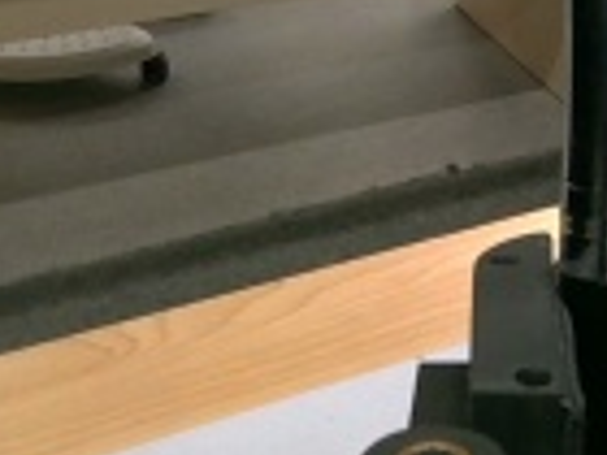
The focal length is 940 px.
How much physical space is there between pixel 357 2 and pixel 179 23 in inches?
15.81

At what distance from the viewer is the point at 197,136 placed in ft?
5.812

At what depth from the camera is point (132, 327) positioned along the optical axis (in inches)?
17.96

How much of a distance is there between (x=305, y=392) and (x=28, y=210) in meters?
1.317

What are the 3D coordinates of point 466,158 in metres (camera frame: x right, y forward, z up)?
(0.291, 1.662, 0.124)

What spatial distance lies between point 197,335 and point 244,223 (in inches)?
43.75

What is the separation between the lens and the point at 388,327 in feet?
1.446

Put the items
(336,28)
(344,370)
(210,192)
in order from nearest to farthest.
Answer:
1. (344,370)
2. (210,192)
3. (336,28)

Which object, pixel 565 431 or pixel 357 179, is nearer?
pixel 565 431

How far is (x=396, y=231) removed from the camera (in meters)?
1.510

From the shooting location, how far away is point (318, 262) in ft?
4.805

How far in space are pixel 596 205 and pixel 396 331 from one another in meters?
0.355

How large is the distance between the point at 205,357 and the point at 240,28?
1760 millimetres

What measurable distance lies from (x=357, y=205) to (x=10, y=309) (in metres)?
0.538

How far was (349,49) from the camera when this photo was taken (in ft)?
6.616

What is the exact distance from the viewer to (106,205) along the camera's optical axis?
63.68 inches

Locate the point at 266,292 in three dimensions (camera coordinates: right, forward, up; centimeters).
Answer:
(-1.6, 46.9, -3.2)

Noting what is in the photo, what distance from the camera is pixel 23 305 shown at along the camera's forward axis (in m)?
1.440

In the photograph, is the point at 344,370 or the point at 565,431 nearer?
the point at 565,431

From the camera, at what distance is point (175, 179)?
1665mm

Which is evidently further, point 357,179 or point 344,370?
point 357,179

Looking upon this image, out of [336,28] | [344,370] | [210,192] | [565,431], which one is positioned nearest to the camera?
[565,431]

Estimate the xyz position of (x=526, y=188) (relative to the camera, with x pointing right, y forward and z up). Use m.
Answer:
(0.383, 1.579, 0.068)
